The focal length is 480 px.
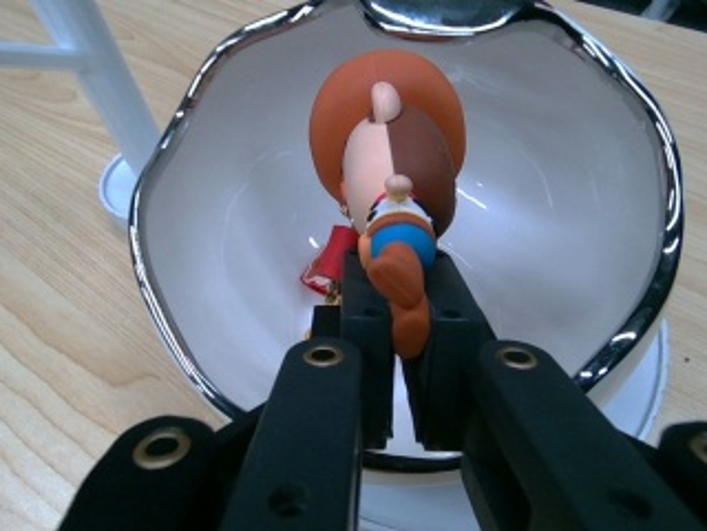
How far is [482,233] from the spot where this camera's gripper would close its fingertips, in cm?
6.4

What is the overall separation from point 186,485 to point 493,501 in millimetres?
42

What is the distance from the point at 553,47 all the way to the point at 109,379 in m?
0.192

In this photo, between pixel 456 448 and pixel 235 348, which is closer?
pixel 456 448

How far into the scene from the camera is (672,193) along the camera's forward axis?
0.330 feet

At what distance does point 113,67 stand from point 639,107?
0.574 ft

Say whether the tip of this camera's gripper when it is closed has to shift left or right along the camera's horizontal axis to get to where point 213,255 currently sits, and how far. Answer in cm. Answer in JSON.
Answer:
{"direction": "left", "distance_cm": 5.2}

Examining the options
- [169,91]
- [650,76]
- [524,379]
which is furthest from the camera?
[169,91]

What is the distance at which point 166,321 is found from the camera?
11.6 centimetres

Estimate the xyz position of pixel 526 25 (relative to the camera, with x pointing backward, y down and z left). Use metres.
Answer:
(-0.109, -0.055, -0.040)

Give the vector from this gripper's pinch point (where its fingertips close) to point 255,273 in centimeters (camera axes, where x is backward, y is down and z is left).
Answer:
(-5.3, -0.4, 4.2)

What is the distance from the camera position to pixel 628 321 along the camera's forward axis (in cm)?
9.3

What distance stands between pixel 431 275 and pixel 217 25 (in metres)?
0.308

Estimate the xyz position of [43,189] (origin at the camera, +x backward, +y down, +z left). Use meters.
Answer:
(-0.254, -0.041, 0.166)

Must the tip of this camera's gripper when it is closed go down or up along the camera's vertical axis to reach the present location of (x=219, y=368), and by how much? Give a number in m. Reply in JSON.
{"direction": "down", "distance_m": 0.020}

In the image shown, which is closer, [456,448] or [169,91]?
[456,448]

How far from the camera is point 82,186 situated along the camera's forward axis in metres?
0.252

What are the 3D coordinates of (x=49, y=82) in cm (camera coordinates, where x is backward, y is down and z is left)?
(-30.7, -11.8, 19.6)

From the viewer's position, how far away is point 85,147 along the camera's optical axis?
0.270m

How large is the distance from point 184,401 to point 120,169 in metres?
0.124

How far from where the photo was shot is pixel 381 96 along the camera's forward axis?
0.349 ft

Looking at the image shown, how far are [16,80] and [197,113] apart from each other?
26.0 centimetres

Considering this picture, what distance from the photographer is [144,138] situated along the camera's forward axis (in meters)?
0.206

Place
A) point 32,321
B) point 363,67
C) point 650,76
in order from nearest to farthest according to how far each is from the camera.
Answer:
point 363,67 → point 32,321 → point 650,76

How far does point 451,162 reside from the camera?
0.368 feet

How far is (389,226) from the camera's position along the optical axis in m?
0.091

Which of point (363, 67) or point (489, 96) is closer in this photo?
point (363, 67)
